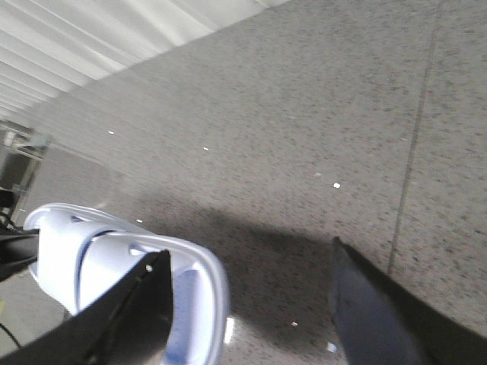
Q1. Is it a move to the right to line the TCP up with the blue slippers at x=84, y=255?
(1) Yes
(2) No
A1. (2) No

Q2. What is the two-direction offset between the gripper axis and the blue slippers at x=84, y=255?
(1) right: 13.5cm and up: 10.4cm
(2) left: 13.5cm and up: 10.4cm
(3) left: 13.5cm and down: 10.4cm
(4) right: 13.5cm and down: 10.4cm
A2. (3) left: 13.5cm and down: 10.4cm

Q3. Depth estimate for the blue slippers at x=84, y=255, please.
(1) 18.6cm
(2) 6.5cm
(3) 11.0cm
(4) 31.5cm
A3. (4) 31.5cm

